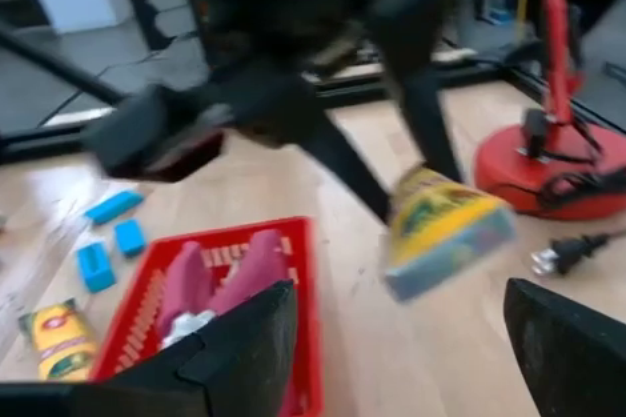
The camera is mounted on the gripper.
(1) With pixel rows counted downward from the top edge, which has the smaller row number, the small blue rectangular block near (127,199) or the yellow packet near (53,327)?
Solution: The small blue rectangular block
(2) Which side edge, left or right, would the red basket near (131,345) leave the frame through if it took the longest horizontal path out?
Solution: Right
(3) If a flash went off at the camera, which object would its light reach last, the yellow packet near (53,327) or the small blue rectangular block near (127,199)?
Solution: The small blue rectangular block
(4) If you stood in front of the camera, facing it, which way, left or right, would you turn your head to look straight at the small blue rectangular block near (127,199)?
Solution: Right
(5) Left or right: which direction should I push the yellow packet near (53,327) to widen its gap from the photo's centre line?
Solution: Left
